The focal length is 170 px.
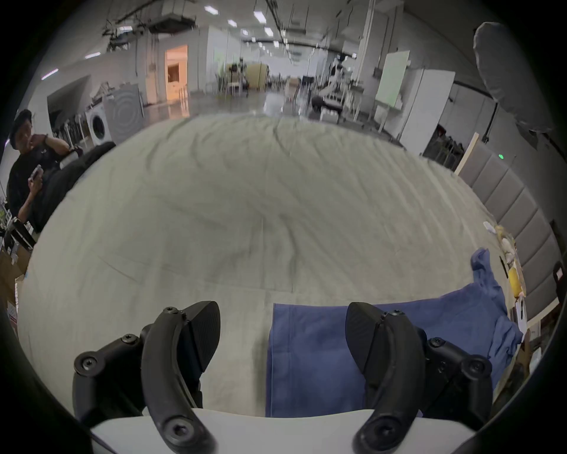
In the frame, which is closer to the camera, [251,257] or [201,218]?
[251,257]

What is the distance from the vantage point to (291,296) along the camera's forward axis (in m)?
0.171

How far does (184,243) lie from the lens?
0.194 m

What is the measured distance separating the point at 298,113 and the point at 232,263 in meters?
3.746

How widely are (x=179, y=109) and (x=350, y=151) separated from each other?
15.819 feet

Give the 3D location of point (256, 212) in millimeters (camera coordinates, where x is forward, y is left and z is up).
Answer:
(245, 40, 23)

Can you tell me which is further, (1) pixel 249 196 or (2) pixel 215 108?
(2) pixel 215 108

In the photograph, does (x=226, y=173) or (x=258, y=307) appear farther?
(x=226, y=173)

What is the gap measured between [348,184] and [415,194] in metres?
0.233

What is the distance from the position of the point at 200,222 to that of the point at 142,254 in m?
0.098

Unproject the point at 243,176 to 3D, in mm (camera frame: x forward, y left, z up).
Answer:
(304, 76, 98)

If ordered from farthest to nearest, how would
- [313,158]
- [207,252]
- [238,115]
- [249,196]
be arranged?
[238,115] → [313,158] → [249,196] → [207,252]

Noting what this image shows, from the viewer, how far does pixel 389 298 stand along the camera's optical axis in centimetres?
17.7

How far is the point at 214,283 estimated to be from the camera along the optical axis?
0.553ft

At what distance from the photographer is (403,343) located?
4.8cm

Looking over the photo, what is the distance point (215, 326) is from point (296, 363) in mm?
80

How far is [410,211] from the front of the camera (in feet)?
1.010

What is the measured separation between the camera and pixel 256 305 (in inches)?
6.29

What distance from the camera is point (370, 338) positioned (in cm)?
6.8

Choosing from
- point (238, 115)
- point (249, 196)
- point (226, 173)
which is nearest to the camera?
point (249, 196)

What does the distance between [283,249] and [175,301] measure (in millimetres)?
142

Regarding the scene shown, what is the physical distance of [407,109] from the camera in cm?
215.5

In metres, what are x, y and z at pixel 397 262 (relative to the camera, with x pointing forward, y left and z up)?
(0.214, -0.173, -0.053)
